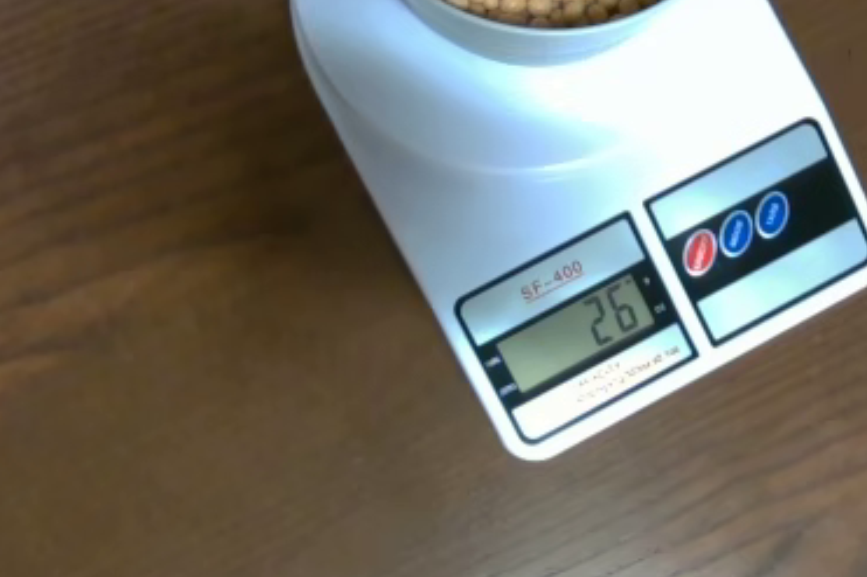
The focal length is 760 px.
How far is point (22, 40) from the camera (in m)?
0.269
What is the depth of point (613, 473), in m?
0.275
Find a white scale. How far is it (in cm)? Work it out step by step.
Pixel: (618, 195)
Edge pixels: (390, 232), (780, 24)
Span in the image = √((780 - 390)² + (232 - 24)²) = 442 px
Real span ≈ 15.2 cm
Depth = focal length · real span / span in the image = 760 · 15.2 / 442 = 26.1 cm
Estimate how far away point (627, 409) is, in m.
0.261
